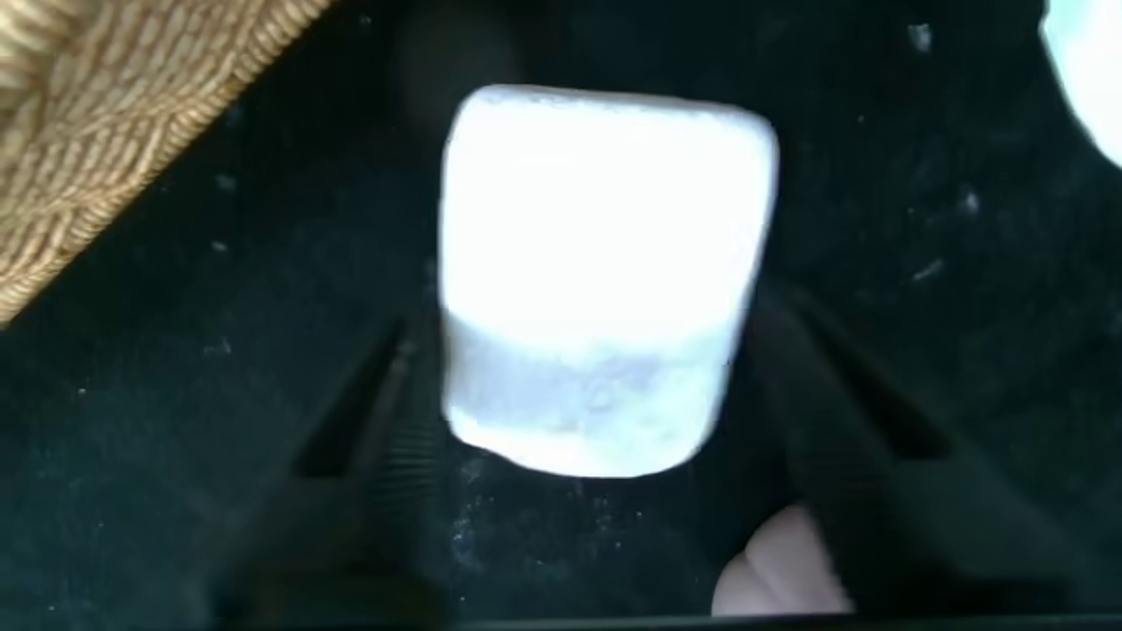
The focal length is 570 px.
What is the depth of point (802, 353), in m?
0.099
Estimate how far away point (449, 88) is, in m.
0.115
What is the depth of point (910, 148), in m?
0.114
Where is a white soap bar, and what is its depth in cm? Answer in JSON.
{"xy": [605, 202], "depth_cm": 10.0}
